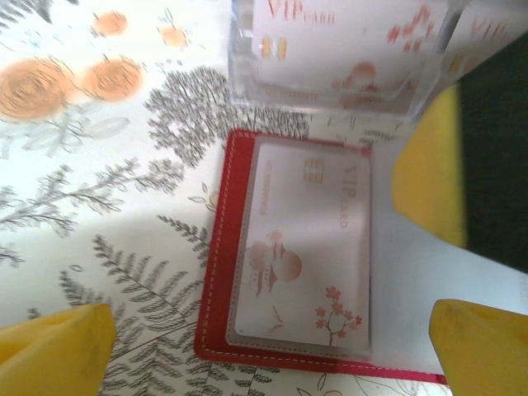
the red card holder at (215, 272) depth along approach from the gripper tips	0.04 m
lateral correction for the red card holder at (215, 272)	left
